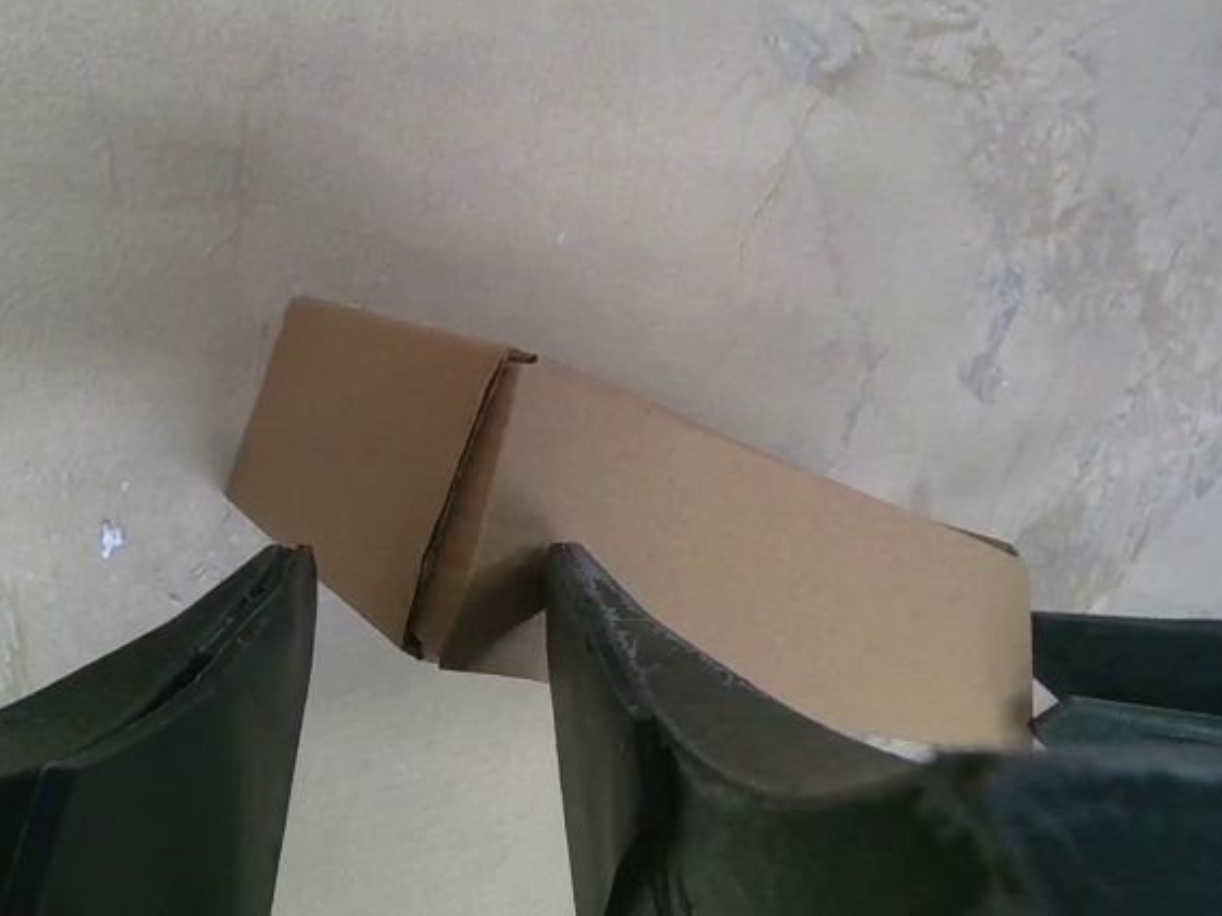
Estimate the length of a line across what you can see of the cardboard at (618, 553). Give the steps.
True size ~ 20.5 cm
Endpoints: (246, 429), (1029, 690)
Size in pixels = sqrt((1029 - 246)**2 + (690 - 429)**2) = 825 px
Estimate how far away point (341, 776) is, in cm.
25.5
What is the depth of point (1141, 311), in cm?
43.9
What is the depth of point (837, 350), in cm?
32.7
